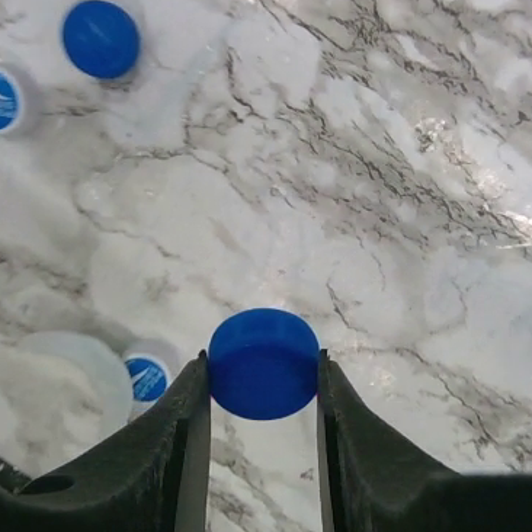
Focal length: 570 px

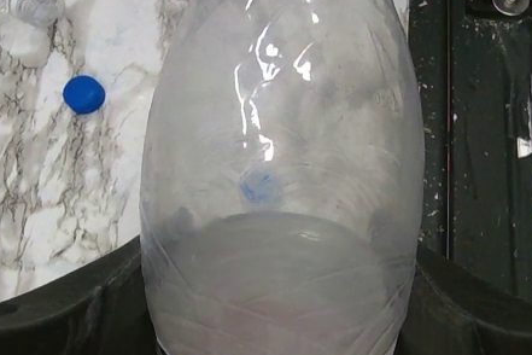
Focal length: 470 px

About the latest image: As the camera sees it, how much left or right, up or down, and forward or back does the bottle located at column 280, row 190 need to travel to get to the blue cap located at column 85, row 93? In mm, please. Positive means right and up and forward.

-168, +62, +296

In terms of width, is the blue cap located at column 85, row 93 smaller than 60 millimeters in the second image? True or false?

True.

